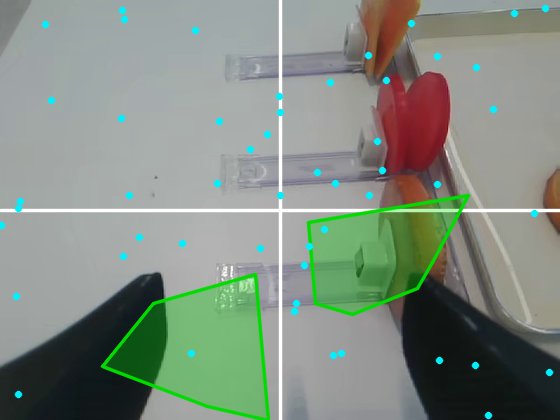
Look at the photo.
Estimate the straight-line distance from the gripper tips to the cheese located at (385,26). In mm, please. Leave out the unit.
378
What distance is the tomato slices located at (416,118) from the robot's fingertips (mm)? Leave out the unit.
259
